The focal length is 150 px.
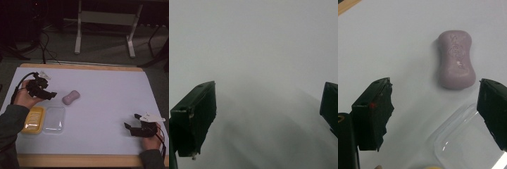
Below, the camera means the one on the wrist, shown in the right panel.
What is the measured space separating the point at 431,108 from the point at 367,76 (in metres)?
0.113

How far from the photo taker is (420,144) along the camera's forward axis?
202mm

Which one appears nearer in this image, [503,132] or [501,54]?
[503,132]

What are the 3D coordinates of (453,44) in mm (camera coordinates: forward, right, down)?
(218, 44, -57)

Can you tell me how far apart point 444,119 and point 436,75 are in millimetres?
68

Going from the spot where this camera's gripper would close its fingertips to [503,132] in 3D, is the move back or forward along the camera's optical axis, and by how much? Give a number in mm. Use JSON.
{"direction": "back", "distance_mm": 36}

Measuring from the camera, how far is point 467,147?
0.198 metres

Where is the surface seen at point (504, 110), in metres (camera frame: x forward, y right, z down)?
(0.076, 0.041, 0.013)

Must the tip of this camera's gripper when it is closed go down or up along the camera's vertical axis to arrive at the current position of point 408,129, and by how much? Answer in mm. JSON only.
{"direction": "down", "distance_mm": 55}

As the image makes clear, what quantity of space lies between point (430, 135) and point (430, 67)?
0.334 ft

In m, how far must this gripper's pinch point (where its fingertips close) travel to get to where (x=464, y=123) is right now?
0.117

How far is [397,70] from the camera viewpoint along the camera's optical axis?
0.800ft

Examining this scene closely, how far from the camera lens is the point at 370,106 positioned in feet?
0.231

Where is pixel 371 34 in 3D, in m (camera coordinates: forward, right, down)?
(0.272, -0.091, -0.089)

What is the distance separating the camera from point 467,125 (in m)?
0.208

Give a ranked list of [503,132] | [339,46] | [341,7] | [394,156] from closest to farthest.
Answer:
[503,132]
[394,156]
[339,46]
[341,7]

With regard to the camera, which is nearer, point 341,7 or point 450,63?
point 450,63

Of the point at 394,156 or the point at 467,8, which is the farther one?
the point at 467,8

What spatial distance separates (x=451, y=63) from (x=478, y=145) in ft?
0.372

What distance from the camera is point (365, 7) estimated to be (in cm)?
29.8

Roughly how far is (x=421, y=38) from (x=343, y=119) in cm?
22.1

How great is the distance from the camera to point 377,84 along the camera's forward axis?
0.305ft

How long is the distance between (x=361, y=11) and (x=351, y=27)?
0.135ft

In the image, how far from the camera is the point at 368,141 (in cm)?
7.4

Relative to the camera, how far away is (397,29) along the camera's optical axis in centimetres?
27.3

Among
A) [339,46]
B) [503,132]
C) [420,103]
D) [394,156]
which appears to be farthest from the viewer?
[339,46]

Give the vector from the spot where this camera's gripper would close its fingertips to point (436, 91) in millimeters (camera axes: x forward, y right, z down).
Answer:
(114, 12, 2)
